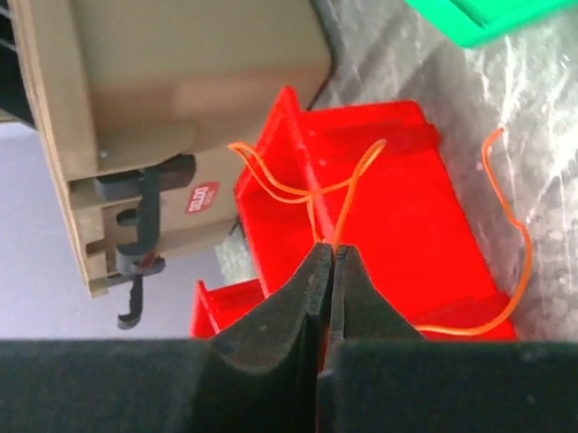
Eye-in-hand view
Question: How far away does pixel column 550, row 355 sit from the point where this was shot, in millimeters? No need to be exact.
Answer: About 31 mm.

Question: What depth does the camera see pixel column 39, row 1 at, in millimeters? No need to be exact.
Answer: About 247 mm.

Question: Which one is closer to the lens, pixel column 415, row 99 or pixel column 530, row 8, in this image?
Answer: Pixel column 530, row 8.

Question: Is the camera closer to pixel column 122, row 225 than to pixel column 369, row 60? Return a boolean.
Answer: False

